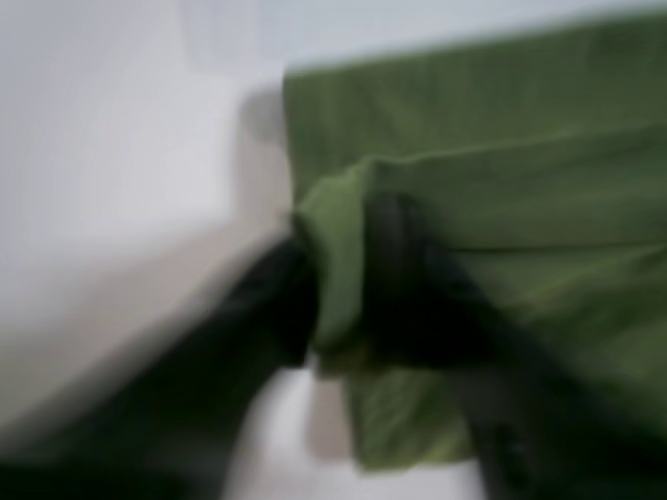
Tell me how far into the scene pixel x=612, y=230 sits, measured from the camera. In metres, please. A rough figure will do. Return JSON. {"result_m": 0.13}
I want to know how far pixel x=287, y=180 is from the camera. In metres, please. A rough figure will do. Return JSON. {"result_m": 0.16}
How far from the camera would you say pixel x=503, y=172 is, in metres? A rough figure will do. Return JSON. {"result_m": 0.14}
